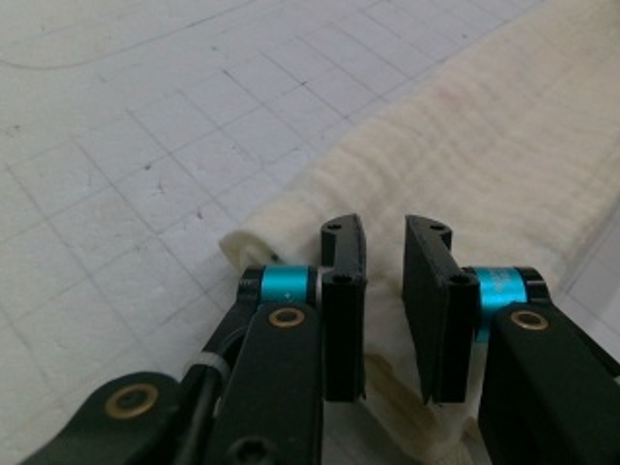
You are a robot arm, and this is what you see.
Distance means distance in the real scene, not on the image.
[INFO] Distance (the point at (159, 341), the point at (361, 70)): 132 mm
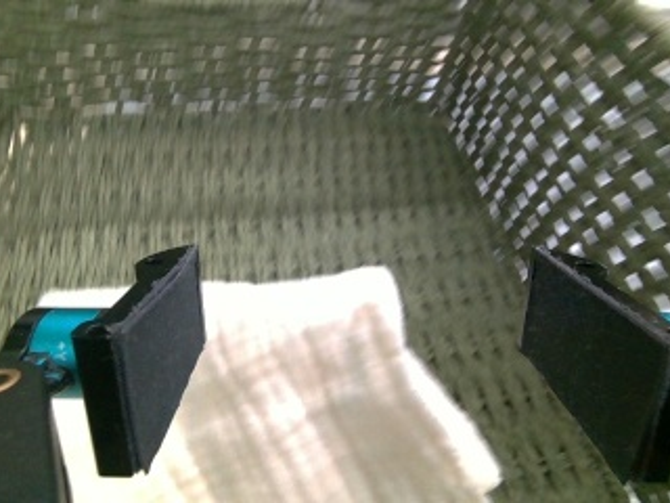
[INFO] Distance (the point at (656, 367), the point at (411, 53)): 231 mm
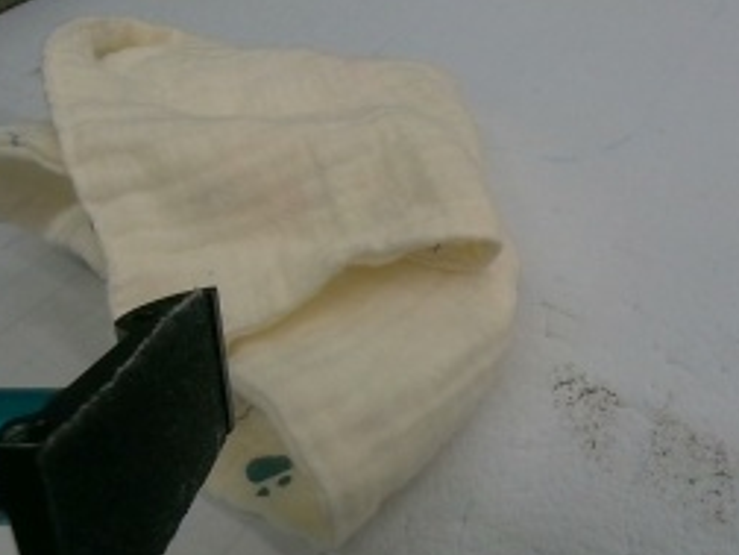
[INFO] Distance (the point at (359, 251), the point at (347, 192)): 19 mm
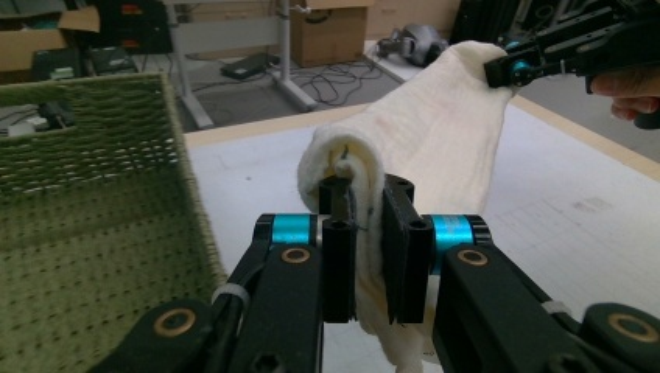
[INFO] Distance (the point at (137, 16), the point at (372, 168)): 2808 mm
